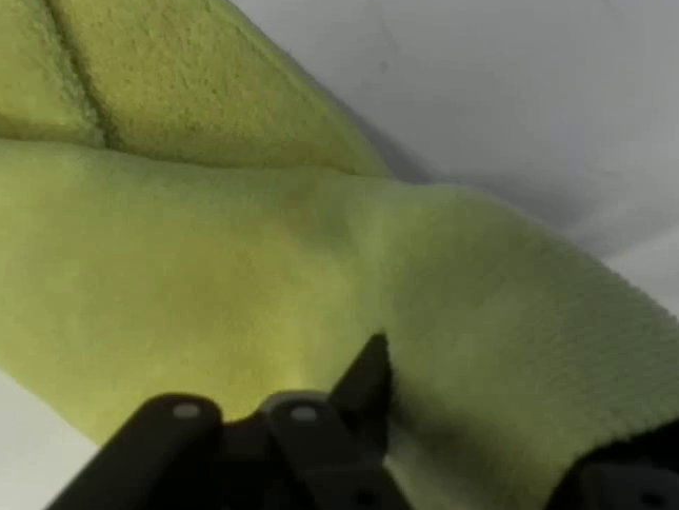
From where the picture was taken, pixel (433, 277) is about 16.0 cm away.
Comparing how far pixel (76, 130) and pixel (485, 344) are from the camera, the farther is pixel (76, 130).
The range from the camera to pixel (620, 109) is 21.4 cm.
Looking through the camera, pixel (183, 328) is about 21.7 cm away.
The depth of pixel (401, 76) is 21.9 cm.
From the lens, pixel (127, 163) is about 21.9 cm away.
